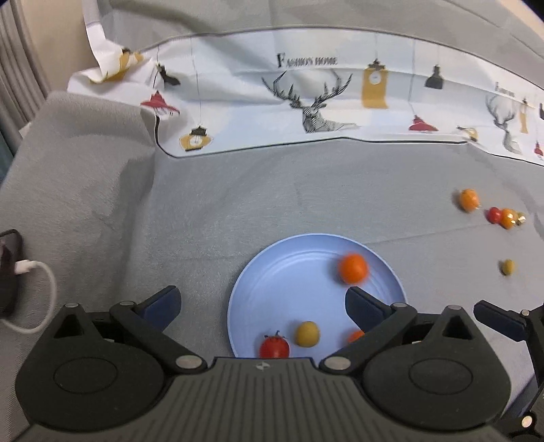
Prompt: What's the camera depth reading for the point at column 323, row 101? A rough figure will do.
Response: approximately 48 cm

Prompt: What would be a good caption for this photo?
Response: A robot gripper reaches over a table with small tomato-like items, some of them on a plate.

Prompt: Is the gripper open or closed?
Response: The gripper is open, with a gap between its two black fingers.

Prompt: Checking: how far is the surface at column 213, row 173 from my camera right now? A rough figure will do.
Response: approximately 39 cm

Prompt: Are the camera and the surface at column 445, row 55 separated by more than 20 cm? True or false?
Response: true

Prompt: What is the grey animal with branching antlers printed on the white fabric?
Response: It is a deer, shown as a stag.

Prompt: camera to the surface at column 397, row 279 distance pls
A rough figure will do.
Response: approximately 26 cm

